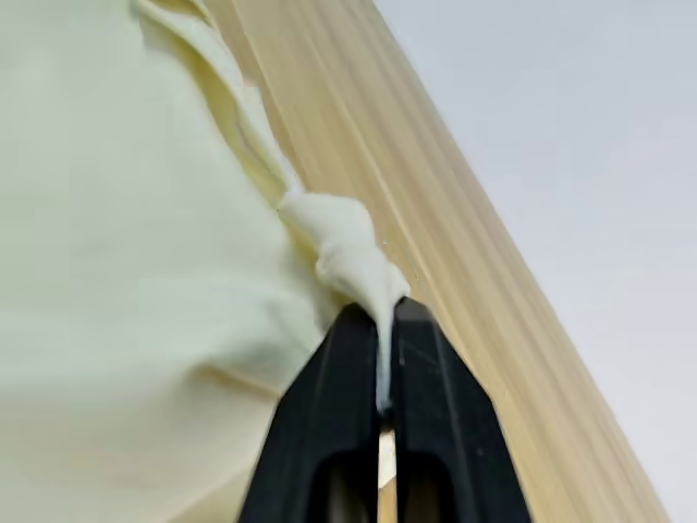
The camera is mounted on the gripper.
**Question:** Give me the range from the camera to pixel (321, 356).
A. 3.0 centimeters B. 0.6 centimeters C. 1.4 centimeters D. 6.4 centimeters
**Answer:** D. 6.4 centimeters

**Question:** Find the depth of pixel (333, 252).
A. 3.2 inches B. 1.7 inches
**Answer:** A. 3.2 inches

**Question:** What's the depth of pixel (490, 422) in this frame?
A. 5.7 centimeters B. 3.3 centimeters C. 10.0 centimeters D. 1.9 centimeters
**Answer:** A. 5.7 centimeters

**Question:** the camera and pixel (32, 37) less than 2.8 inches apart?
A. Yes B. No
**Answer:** B. No

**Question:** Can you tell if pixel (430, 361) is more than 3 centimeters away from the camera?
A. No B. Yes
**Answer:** B. Yes

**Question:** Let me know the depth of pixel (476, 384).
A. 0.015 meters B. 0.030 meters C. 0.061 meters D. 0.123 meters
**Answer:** C. 0.061 meters

